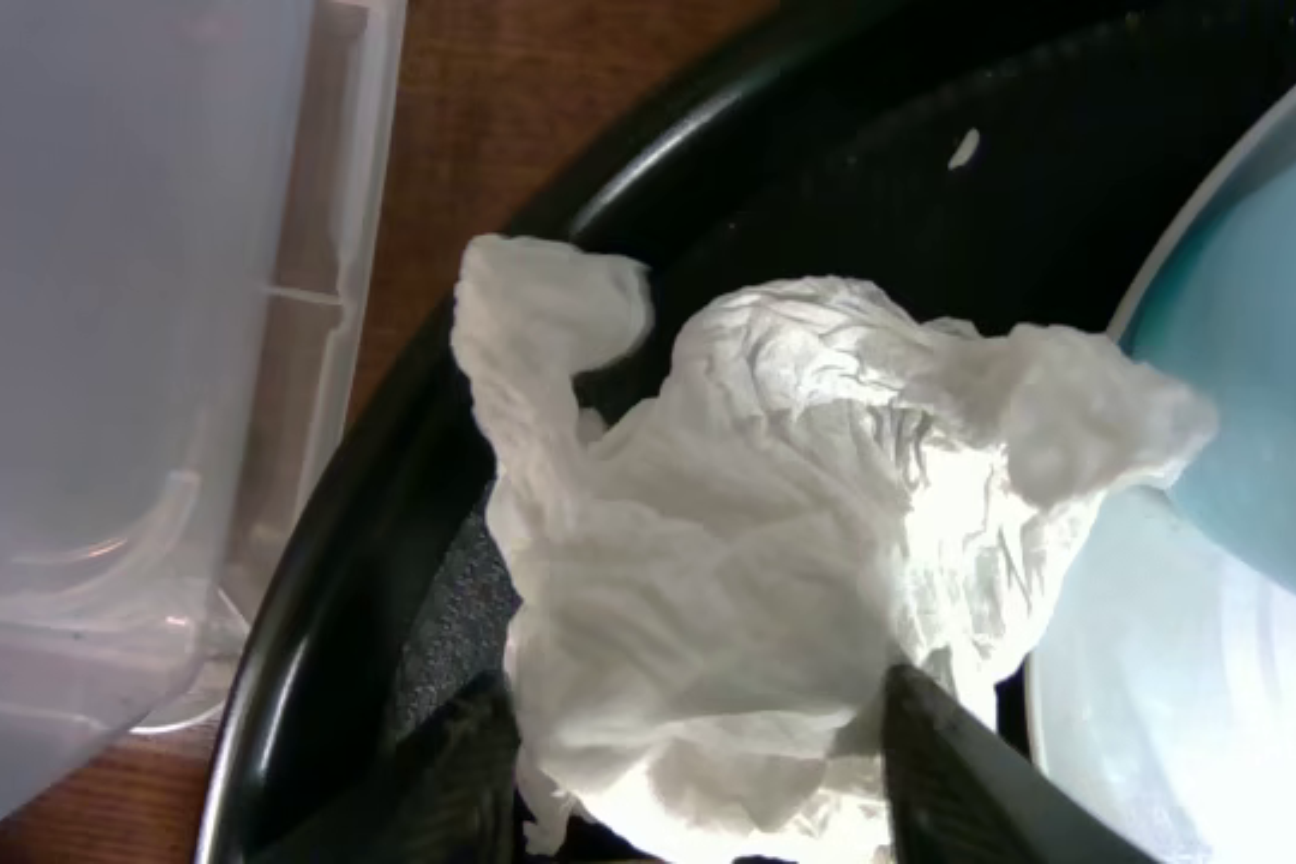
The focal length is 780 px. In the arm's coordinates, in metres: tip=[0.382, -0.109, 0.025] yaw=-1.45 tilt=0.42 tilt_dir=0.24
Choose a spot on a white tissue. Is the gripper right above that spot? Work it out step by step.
White tissue: pixel (817, 524)
Where the gripper would land: (696, 709)
Offset right in the image ≈ 0.014 m
Offset up in the image ≈ 0.023 m
Image right, in the arm's axes = (cos(yaw), sin(yaw)) = (cos(-1.45), sin(-1.45)) = (0.121, -0.993)
Image up, in the arm's axes = (-sin(yaw), cos(yaw)) = (0.993, 0.121)
Move = offset right × image right + offset up × image up = 0.014 × (0.121, -0.993) + 0.023 × (0.993, 0.121) = (0.025, -0.011) m
New position = tip + move = (0.382, -0.109) + (0.025, -0.011) = (0.407, -0.120) m
Length of the move = √(0.025² + (-0.011)²) = 0.027 m
Lined up (within 0.02 m)? 0.027 ≥ 0.02, so no
